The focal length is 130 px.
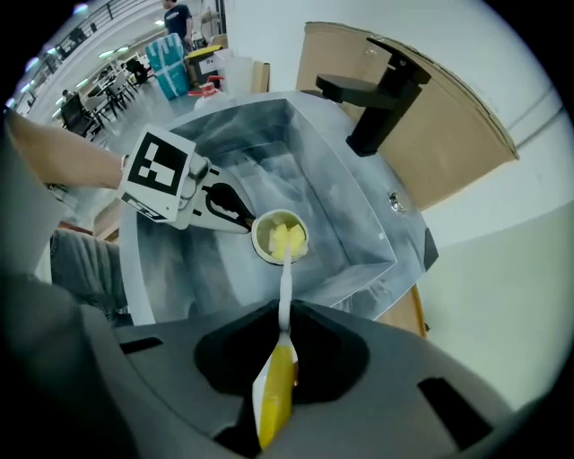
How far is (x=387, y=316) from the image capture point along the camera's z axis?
0.890 feet

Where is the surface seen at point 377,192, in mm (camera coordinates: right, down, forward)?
(147, -65, 193)

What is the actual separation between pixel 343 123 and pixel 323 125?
5.5 cm

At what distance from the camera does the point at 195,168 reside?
0.130 meters

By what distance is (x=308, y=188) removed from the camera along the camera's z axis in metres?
0.334

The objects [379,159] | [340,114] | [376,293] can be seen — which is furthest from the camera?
[340,114]

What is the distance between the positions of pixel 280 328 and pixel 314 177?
11.82 inches

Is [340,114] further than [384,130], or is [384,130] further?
[340,114]

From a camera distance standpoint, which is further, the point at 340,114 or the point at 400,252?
the point at 340,114

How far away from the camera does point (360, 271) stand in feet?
0.724

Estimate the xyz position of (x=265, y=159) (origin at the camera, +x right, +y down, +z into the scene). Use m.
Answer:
(-0.061, -0.202, 0.346)

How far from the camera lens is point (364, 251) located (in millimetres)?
232

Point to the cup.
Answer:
(278, 237)

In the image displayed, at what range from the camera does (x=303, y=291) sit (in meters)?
0.261

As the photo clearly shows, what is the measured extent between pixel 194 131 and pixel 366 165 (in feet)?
1.214

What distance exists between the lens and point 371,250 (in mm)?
211

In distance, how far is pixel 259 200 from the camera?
31.0 centimetres

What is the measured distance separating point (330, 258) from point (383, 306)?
0.155 m

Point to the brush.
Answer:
(285,297)
